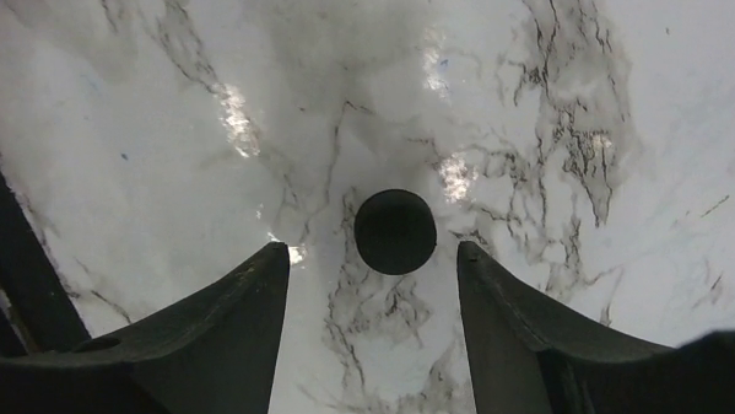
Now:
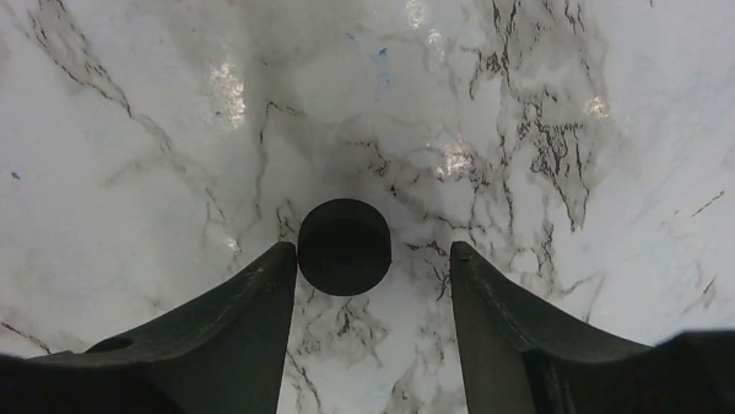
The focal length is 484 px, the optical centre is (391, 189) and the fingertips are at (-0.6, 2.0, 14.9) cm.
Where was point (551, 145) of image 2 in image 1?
[581, 148]
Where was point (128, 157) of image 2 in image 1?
[221, 145]
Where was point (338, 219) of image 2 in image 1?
[390, 207]
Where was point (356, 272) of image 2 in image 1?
[405, 255]
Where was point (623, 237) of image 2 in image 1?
[641, 234]
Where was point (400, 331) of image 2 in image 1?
[441, 313]
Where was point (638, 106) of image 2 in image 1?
[655, 117]
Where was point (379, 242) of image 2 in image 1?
[426, 229]
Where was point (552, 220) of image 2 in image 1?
[580, 215]
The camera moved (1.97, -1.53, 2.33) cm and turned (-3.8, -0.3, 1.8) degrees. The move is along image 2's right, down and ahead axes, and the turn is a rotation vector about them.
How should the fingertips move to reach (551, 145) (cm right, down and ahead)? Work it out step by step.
In image 1: (581, 148)
Lens distortion: small
Corrected for the turn = (581, 148) rotated by (3.8, 0.3, -1.8) degrees = (584, 109)
Parallax in y = 109 − 145 = -36 px
Pixels from centre = 109 − 189 = -80 px
Depth = (focal length × move down − pixels from centre × move ahead) ÷ parallax = (484 × (-1.53) − (-80) × 2.33) ÷ (-36) = (-740.52 − (-186.4)) ÷ (-36) = -554.12 ÷ (-36) = 15.4 cm
Right of the camera = (x − centre x) × depth ÷ focal length = (551 − 391) × 15.4 ÷ 484 = 5.1 cm
Down from the camera = (y − centre y) × depth ÷ focal length = (145 − 189) × 15.4 ÷ 484 = -1.4 cm
From the fingertips = (right, down, depth) − fingertips = (5.1, -1.4, 15.4) − (-0.6, 2.0, 14.9) = (5.7, -3.4, 0.5) cm
Between the fingers? no
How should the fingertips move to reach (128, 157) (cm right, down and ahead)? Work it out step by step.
In image 1: (221, 145)
Lens distortion: small
Corrected for the turn = (221, 145) rotated by (3.8, 0.3, -1.8) degrees = (221, 118)
Parallax in x = 221 − 128 = 93 px
Pixels from centre = 221 − 391 = -170 px
Depth = (focal length × move right − pixels from centre × move ahead) ÷ parallax = (484 × 1.97 − (-170) × 2.33) ÷ 93 = (953.48 − (-396.1)) ÷ 93 = 1349.58 ÷ 93 = 14.5 cm
Right of the camera = (x − centre x) × depth ÷ focal length = (128 − 391) × 14.5 ÷ 484 = -7.9 cm
Down from the camera = (y − centre y) × depth ÷ focal length = (157 − 189) × 14.5 ÷ 484 = -1.0 cm
From the fingertips = (right, down, depth) − fingertips = (-7.9, -1.0, 14.5) − (-0.6, 2.0, 14.9) = (-7.3, -3.0, -0.4) cm
Between the fingers? no
